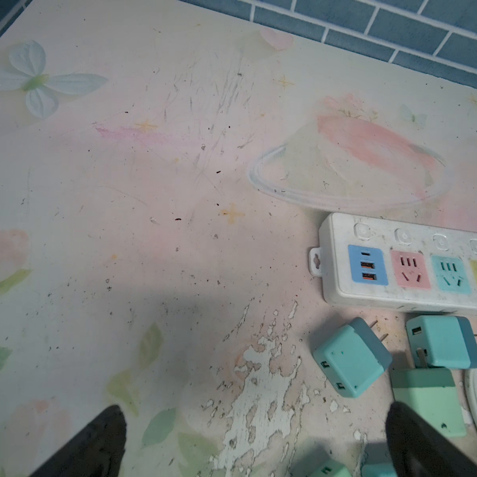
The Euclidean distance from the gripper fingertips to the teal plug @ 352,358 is 5.4 inches.
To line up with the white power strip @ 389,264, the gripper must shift right.
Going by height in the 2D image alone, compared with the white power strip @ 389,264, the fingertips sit lower.
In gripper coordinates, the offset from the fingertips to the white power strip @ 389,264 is 5.0 inches right, 1.0 inches down and 6.0 inches forward.
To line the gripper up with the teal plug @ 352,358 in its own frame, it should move 3.1 inches right and 2.7 inches down.
